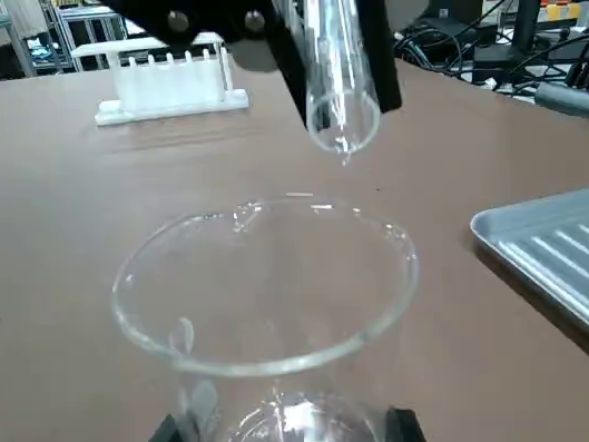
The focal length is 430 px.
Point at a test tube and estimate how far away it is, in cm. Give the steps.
Location: (343, 108)
Edges: (307, 81), (371, 79)
Span in the image = √((371 − 307)² + (81 − 79)²) = 64 px
True span ≈ 2.2 cm
Distance from the camera = focal length × true span ÷ span in the image = 430 × 2.2 ÷ 64 = 14.8 cm
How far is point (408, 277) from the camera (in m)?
0.268
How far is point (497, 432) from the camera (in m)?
0.177
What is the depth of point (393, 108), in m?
0.161
